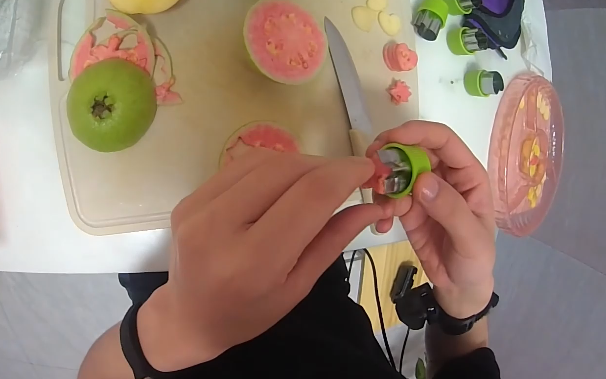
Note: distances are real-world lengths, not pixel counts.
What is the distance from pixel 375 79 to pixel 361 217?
15.8cm

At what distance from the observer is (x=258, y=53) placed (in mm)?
182

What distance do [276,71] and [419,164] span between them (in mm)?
111

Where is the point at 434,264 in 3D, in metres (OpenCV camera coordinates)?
(0.108, 0.060, 0.223)

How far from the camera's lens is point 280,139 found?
23.8cm

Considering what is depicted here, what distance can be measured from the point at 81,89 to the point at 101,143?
42 millimetres

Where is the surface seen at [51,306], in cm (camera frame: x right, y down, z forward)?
(-101.1, 49.7, 84.2)

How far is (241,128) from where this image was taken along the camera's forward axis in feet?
0.75

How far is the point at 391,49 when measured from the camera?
24.8cm

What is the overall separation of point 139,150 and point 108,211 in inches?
2.22

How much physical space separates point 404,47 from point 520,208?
14.14 inches

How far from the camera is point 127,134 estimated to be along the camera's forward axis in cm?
18.2

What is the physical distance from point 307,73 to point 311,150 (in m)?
0.07

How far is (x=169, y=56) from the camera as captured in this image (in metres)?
0.19

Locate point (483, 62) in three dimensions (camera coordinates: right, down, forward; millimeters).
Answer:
(236, -157, 309)

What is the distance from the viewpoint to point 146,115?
0.632 ft

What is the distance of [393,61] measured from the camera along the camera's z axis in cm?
24.7

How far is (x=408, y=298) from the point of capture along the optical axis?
0.27 meters
